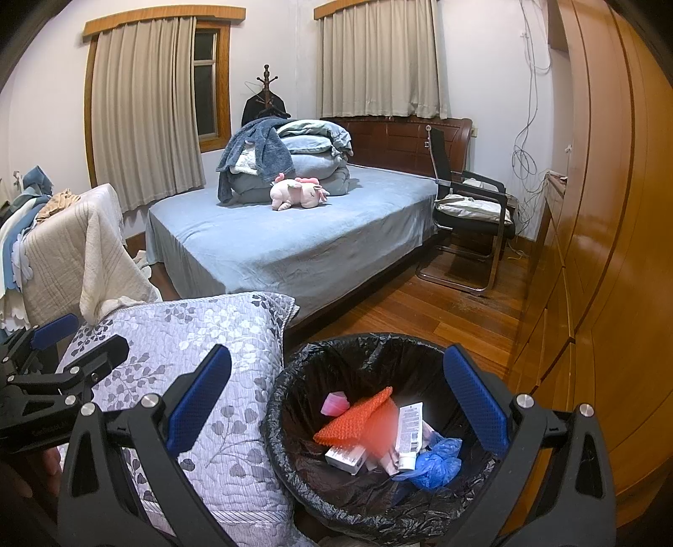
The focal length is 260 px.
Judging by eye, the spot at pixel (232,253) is 0.8 m from the camera.
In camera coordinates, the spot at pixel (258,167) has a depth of 1.3 m.
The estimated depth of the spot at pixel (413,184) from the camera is 1.7 m.
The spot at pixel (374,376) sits 0.4 m from the camera.
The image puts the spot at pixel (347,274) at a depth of 1.1 m.
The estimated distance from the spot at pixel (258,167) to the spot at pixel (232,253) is 0.7 m.
